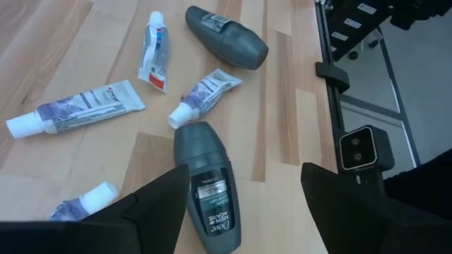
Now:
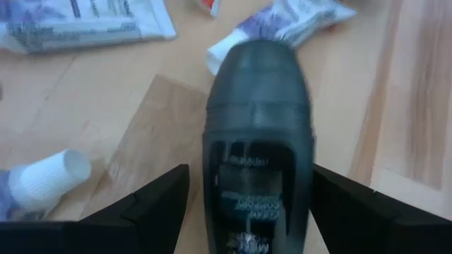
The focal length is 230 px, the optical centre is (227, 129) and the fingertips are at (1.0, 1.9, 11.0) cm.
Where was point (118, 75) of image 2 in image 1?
[115, 136]
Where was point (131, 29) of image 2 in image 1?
[119, 108]
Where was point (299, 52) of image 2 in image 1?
[217, 106]
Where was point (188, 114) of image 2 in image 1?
[161, 152]
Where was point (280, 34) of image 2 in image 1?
[205, 100]
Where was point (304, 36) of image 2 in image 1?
[218, 97]
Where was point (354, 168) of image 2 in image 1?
[256, 165]
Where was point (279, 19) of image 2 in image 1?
[203, 93]
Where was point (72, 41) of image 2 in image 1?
[86, 121]
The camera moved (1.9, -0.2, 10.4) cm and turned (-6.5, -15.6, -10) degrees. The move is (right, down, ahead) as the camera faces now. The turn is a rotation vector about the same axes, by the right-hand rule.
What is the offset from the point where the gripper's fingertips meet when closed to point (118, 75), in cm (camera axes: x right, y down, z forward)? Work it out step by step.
In image 1: (115, 136)
Lens distortion: small
With the camera's turn undone = (115, 136) rotated by (6.5, 15.6, 10) degrees = (187, 98)
Shift in x = 187 − 118 = 69 px
Pixels from centre = 187 − 227 = -40 px
Depth = (focal length × move right − pixels from centre × move ahead) ÷ shift = (230 × 1.9 − (-40) × 10.4) ÷ 69 = (437 − (-416)) ÷ 69 = 853 ÷ 69 = 12.4 cm
Right of the camera = (x − centre x) × depth ÷ focal length = (118 − 227) × 12.4 ÷ 230 = -5.9 cm
Down from the camera = (y − centre y) × depth ÷ focal length = (75 − 129) × 12.4 ÷ 230 = -2.9 cm
From the fingertips = (right, down, depth) − fingertips = (-5.9, -2.9, 12.4) − (1.0, 1.9, 11.0) = (-6.9, -4.8, 1.4) cm
Between the fingers? no
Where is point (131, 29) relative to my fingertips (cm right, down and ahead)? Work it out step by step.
In image 1: (119, 108)
Lens distortion: small
With the camera's turn undone = (119, 108) rotated by (6.5, 15.6, 10) degrees = (194, 72)
Shift in x = 194 − 131 = 63 px
Pixels from centre = 194 − 227 = -33 px
Depth = (focal length × move right − pixels from centre × move ahead) ÷ shift = (230 × 1.9 − (-33) × 10.4) ÷ 63 = (437 − (-343.2)) ÷ 63 = 780.2 ÷ 63 = 12.4 cm
Right of the camera ≈ -5.3 cm
Down from the camera ≈ -5.5 cm
From the fingertips = (right, down, depth) − fingertips = (-5.3, -5.5, 12.4) − (1.0, 1.9, 11.0) = (-6.3, -7.4, 1.4) cm
Between the fingers? no
